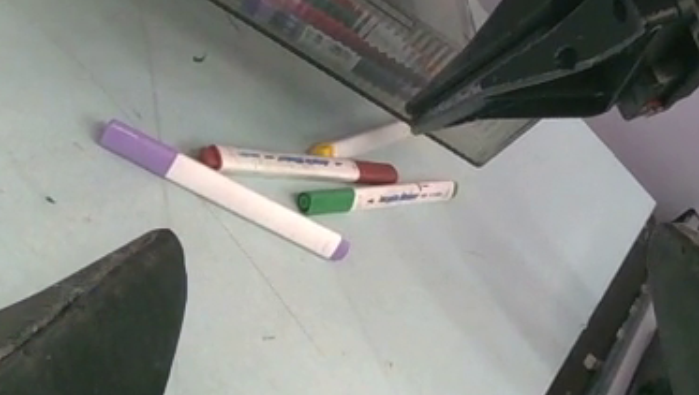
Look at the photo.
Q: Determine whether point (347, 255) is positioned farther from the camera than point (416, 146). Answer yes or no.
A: no
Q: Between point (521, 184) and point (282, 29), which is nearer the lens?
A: point (282, 29)
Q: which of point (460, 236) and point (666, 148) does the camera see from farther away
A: point (666, 148)
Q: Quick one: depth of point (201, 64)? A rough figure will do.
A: about 42 centimeters
